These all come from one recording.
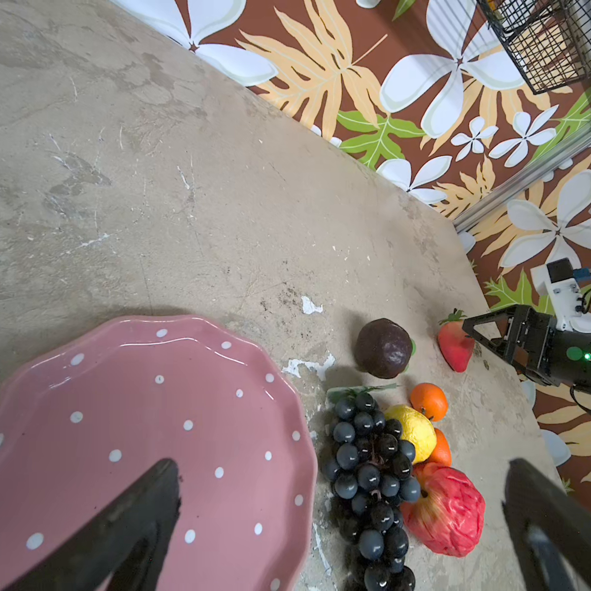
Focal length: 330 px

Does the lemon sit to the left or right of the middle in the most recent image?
right
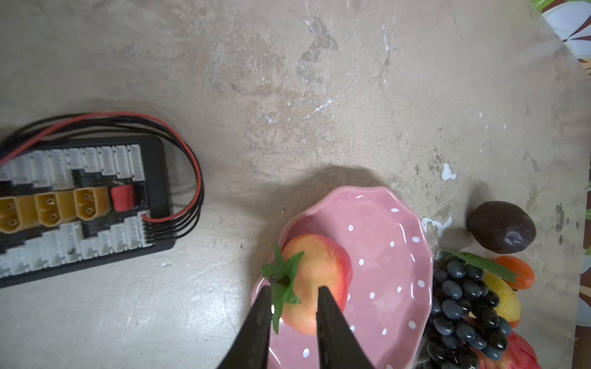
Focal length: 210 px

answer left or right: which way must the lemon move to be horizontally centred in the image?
left
